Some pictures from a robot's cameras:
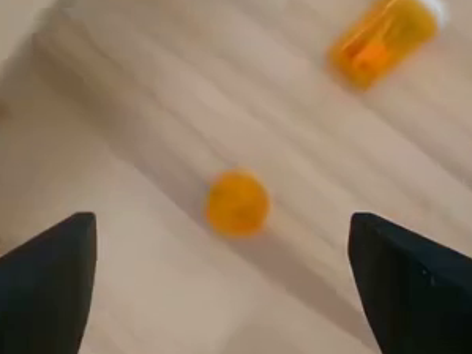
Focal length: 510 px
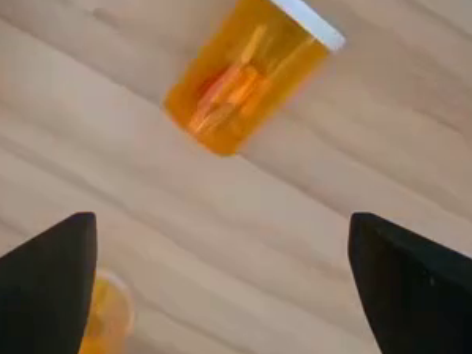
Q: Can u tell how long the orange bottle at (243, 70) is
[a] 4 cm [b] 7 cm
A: b
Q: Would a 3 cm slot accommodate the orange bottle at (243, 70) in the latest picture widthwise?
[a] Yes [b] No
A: b
